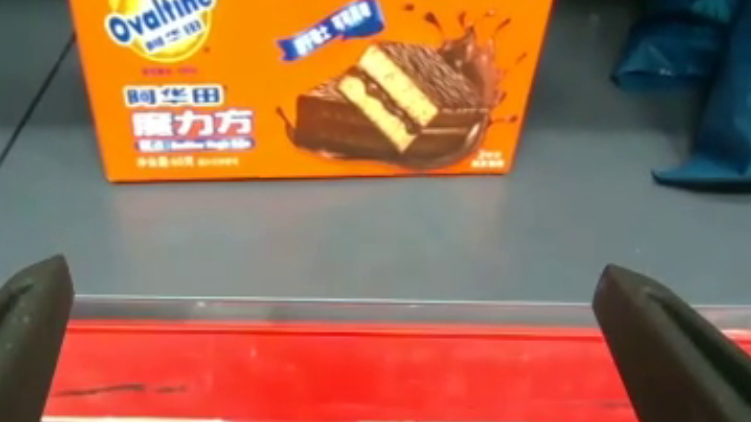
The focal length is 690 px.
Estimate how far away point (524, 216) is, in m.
0.270
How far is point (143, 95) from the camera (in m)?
0.265
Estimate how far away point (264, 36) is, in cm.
25.1
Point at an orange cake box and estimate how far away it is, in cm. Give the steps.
Position in the image: (304, 53)
Opposite edges: (80, 54), (538, 54)
Size in the image = 538 - 80 = 458 px
Physical size ≈ 17.1 cm
Depth = focal length * physical size / size in the image = 690 * 17.1 / 458 = 25.8 cm
